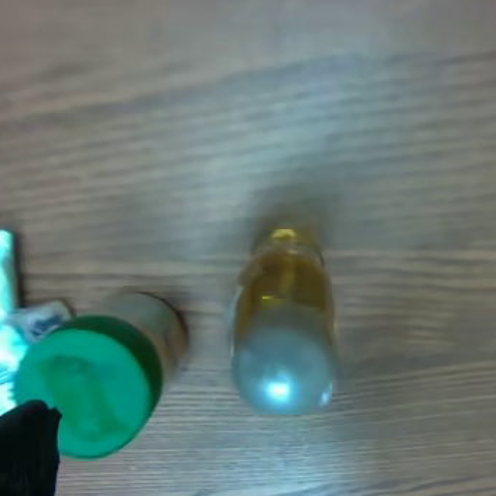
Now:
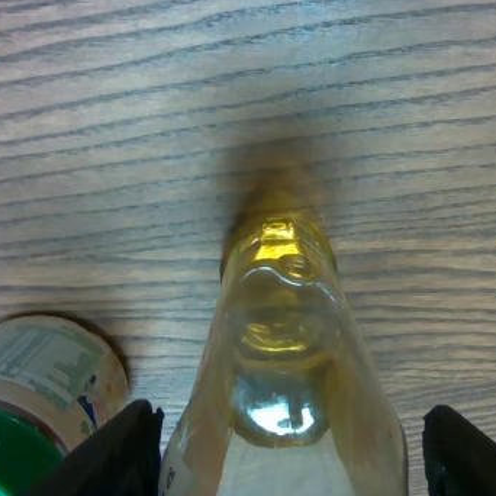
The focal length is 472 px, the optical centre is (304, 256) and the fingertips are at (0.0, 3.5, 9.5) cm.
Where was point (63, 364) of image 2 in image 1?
[153, 315]
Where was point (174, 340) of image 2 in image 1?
[218, 315]
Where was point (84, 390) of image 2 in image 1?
[165, 332]
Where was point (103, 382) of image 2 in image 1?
[174, 335]
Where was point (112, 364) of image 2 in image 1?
[178, 327]
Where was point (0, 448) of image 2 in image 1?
[130, 340]
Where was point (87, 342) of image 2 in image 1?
[164, 310]
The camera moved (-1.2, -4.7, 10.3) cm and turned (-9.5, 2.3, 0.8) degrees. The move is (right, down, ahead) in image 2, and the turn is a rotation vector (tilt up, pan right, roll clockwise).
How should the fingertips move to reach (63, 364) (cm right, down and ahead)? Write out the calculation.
In image 1: (153, 315)
Lens distortion: small
With the camera's turn undone = (153, 315) rotated by (9.5, -2.3, -0.8) degrees = (133, 239)
Disparity in y = 239 − 364 = -125 px
Pixels from centre = 239 − 256 = -17 px
Depth = (focal length × move down − pixels from centre × move ahead) ÷ disparity = (472 × (-4.7) − (-17) × 10.3) ÷ (-125) = (-2218.4 − (-175.1)) ÷ (-125) = -2043.3 ÷ (-125) = 16.3 cm
Right of the camera = (x − centre x) × depth ÷ focal length = (63 − 304) × 16.3 ÷ 472 = -8.3 cm
Down from the camera = (y − centre y) × depth ÷ focal length = (364 − 256) × 16.3 ÷ 472 = 3.7 cm
From the fingertips = (right, down, depth) − fingertips = (-8.3, 3.7, 16.3) − (0.0, 3.5, 9.5) = (-8.3, 0.2, 6.8) cm
Between the fingers? no
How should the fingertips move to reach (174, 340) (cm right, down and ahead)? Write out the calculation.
In image 1: (218, 315)
Lens distortion: small
With the camera's turn undone = (218, 315) rotated by (9.5, -2.3, -0.8) degrees = (199, 238)
Disparity in y = 238 − 340 = -102 px
Pixels from centre = 238 − 256 = -18 px
Depth = (focal length × move down − pixels from centre × move ahead) ÷ disparity = (472 × (-4.7) − (-18) × 10.3) ÷ (-102) = (-2218.4 − (-185.4)) ÷ (-102) = -2033 ÷ (-102) = 19.9 cm
Right of the camera = (x − centre x) × depth ÷ focal length = (174 − 304) × 19.9 ÷ 472 = -5.5 cm
Down from the camera = (y − centre y) × depth ÷ focal length = (340 − 256) × 19.9 ÷ 472 = 3.5 cm
From the fingertips = (right, down, depth) − fingertips = (-5.5, 3.5, 19.9) − (0.0, 3.5, 9.5) = (-5.5, 0.0, 10.4) cm
Between the fingers? no
